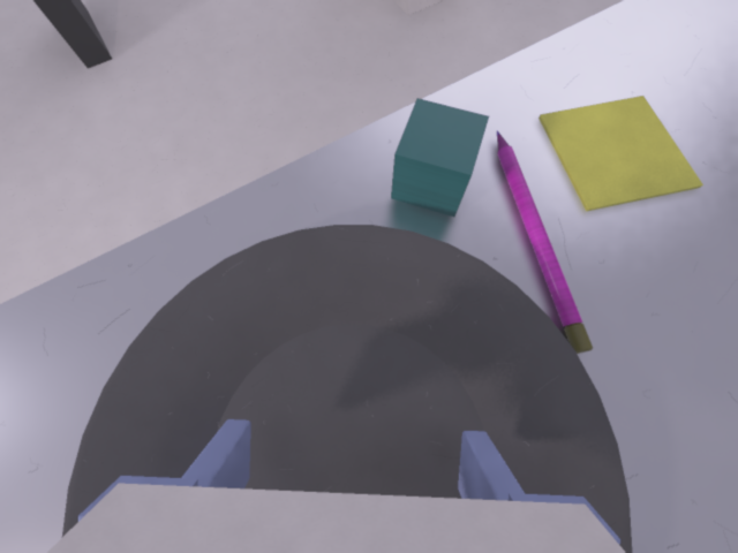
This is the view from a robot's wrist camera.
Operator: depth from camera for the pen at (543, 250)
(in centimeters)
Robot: Roughly 19.0 centimeters from the viewpoint.
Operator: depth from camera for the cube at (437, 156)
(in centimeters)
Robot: Roughly 17.6 centimeters from the viewpoint.
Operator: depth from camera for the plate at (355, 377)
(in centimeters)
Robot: Roughly 17.1 centimeters from the viewpoint.
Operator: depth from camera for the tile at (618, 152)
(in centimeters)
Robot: Roughly 21.9 centimeters from the viewpoint.
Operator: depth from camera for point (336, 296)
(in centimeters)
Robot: Roughly 18.0 centimeters from the viewpoint.
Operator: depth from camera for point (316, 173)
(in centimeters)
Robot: Roughly 21.8 centimeters from the viewpoint.
